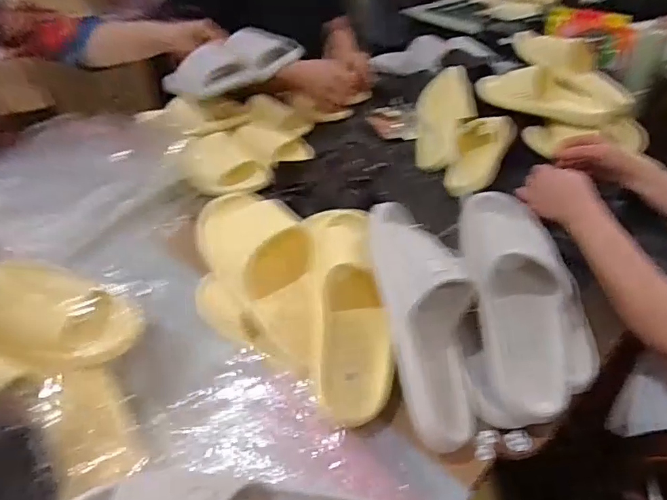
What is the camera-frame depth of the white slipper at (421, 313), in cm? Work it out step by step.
Opposite edges: (396, 203), (455, 452)
Actual size across the view ≈ 26.3 cm
Apparent size = sqrt((455 - 396)^2 + (452 - 203)^2) = 256 px
Focal length ≈ 500 px
Distance from the camera = focal length * actual size / apparent size = 500 * 26.3 / 256 = 51.4 cm
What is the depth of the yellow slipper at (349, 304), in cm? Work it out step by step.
Opposite edges: (348, 209), (353, 427)
Actual size across the view ≈ 22.7 cm
Apparent size = sqrt((353 - 348)^2 + (427 - 209)^2) = 218 px
Distance from the camera = focal length * actual size / apparent size = 500 * 22.7 / 218 = 52.1 cm
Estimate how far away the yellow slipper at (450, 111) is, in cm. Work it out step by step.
Opposite edges: (445, 68), (444, 168)
Actual size across the view ≈ 19.4 cm
Apparent size = sqrt((445 - 444)^2 + (168 - 68)^2) = 100 px
Distance from the camera = focal length * actual size / apparent size = 500 * 19.4 / 100 = 97.0 cm
